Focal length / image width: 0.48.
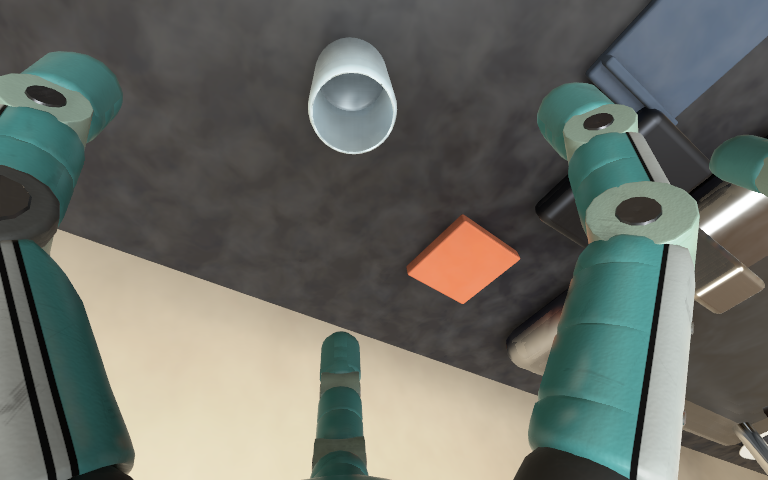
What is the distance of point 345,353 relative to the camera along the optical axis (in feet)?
0.56

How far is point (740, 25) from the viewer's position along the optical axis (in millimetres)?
352

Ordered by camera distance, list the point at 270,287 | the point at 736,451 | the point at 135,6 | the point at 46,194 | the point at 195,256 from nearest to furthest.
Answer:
the point at 46,194, the point at 135,6, the point at 195,256, the point at 270,287, the point at 736,451

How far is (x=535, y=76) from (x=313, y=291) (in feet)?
1.25

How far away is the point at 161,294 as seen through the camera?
0.73m

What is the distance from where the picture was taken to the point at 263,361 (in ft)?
2.48

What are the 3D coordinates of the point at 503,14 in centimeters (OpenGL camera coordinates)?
(10.7, 20.2, -34.1)

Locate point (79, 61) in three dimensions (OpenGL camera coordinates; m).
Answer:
(-0.074, 0.044, -0.093)

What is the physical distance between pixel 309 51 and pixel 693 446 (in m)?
1.36

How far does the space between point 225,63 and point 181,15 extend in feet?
0.15

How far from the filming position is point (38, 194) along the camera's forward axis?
0.06 m

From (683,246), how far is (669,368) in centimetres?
2.4

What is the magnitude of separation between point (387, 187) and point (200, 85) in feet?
0.70

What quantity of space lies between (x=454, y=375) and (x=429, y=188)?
774 millimetres

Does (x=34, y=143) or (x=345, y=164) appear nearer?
(x=34, y=143)

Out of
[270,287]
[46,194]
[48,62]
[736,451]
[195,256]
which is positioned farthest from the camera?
[736,451]

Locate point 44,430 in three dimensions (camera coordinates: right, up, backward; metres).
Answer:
(-0.039, -0.022, -0.043)

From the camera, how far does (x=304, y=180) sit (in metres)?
0.43

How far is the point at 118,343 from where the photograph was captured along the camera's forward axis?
2.051 feet

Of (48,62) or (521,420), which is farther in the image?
(521,420)

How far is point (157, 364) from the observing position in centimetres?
63.8

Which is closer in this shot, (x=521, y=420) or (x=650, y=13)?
(x=650, y=13)

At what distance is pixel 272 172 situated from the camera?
0.42 metres
